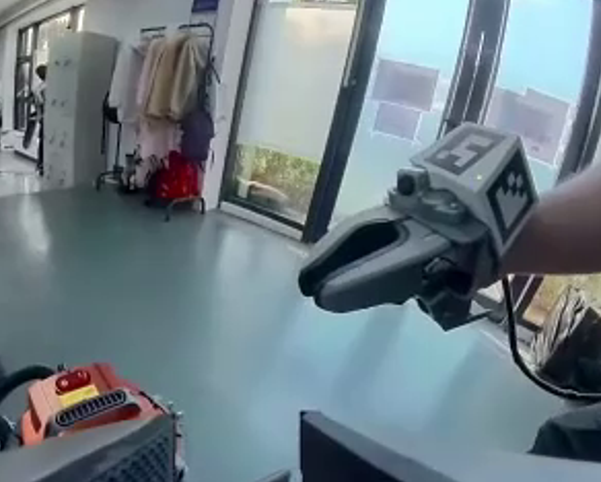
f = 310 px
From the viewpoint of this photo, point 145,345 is 1.02 meters away.
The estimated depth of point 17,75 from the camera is 3.98 meters.
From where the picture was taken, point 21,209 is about 1.73 meters away.
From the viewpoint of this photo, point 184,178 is 2.21 meters away.
